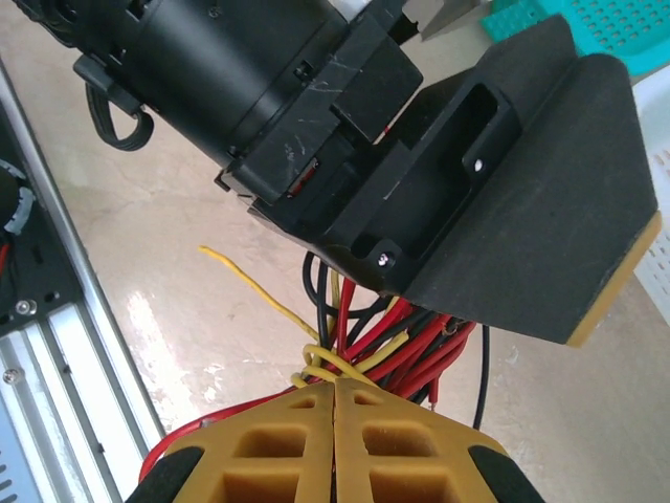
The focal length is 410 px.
> Of the two, point (x=25, y=462) and point (x=334, y=24), which is closest to the camera?
point (x=334, y=24)
> Is point (x=110, y=84) at a shallower depth than point (x=557, y=349)? (Y/N)
Y
> Camera-wise, point (x=37, y=277) or point (x=442, y=328), which is closer?
point (x=442, y=328)
